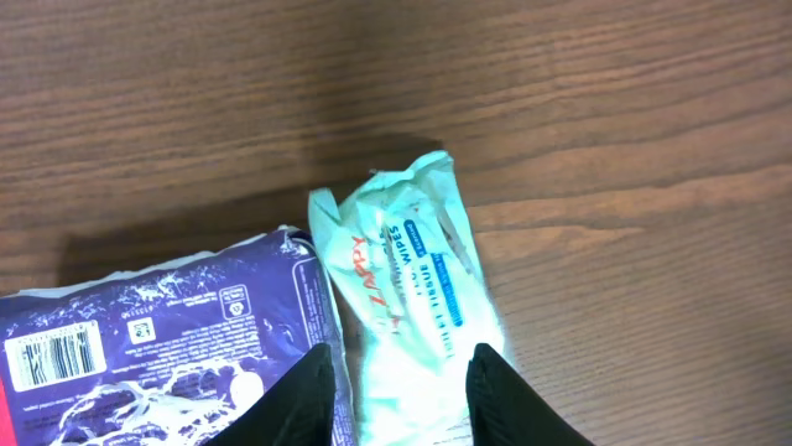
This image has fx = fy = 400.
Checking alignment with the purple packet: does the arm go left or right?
Left.
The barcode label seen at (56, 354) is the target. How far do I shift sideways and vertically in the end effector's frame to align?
Left by 11.8 centimeters, down by 2.9 centimeters.
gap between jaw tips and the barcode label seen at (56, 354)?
12.6 centimeters.
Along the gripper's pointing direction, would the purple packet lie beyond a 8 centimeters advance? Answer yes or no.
No.
